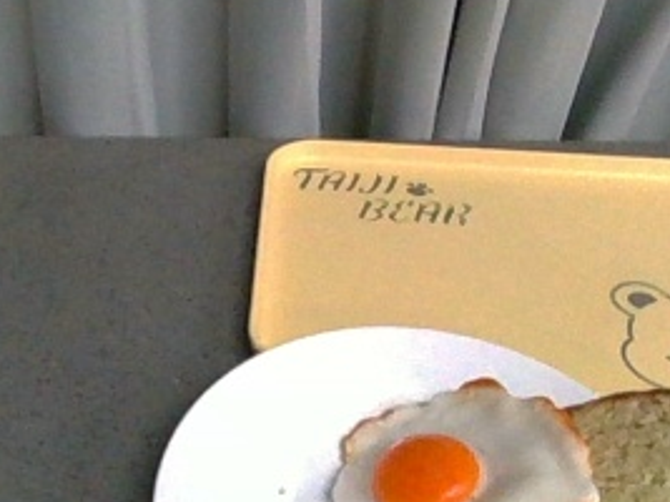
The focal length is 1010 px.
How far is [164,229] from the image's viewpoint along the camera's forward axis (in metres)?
0.58

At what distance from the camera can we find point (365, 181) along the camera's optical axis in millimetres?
636

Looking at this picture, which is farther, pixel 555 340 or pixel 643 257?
pixel 643 257

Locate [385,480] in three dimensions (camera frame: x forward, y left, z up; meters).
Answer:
(0.394, -0.019, -0.089)

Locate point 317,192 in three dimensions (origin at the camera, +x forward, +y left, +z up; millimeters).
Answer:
(622, 12, 37)

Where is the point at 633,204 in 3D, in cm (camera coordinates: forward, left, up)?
(63.6, -18.2, 2.9)

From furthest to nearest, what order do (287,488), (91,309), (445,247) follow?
(445,247) → (91,309) → (287,488)

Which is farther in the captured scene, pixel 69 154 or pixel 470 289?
pixel 69 154

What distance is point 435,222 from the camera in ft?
1.98

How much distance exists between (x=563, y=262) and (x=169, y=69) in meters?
0.28

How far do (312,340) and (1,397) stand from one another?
146 millimetres

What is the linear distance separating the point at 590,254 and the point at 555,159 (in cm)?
9.3

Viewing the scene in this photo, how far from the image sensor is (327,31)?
66.1 centimetres

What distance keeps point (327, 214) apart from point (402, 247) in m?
0.05

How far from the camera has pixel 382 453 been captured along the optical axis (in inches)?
16.20

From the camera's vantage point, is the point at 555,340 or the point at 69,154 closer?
the point at 555,340

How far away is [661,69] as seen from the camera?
0.69 meters

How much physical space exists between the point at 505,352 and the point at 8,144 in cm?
38.1

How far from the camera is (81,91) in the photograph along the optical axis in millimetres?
640

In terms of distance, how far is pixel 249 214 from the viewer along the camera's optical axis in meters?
0.60

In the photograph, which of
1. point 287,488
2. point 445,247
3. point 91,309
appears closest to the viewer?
point 287,488

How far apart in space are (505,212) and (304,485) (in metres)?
0.26

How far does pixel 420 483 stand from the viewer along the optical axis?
385mm
